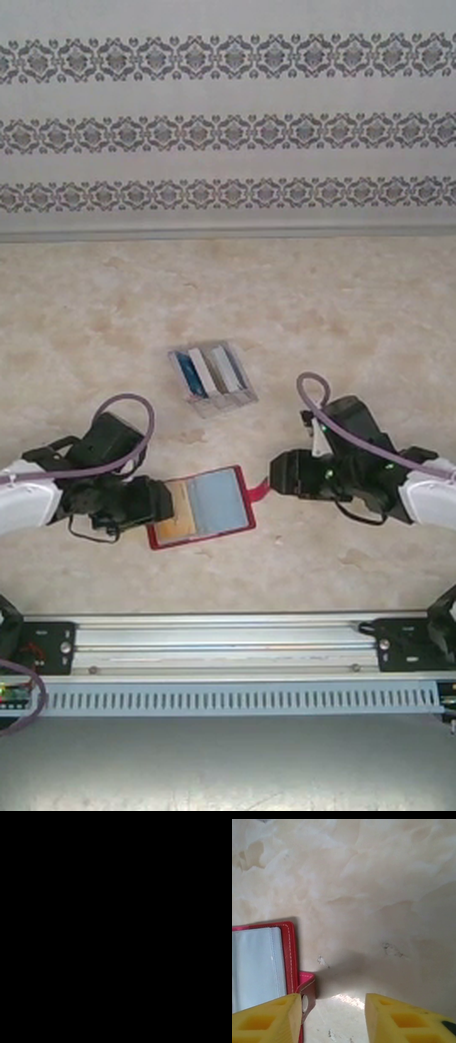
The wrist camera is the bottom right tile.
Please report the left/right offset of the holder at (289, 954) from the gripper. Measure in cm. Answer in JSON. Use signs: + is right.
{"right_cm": -3.5}

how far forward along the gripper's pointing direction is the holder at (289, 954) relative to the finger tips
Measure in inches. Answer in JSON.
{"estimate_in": 2.3}

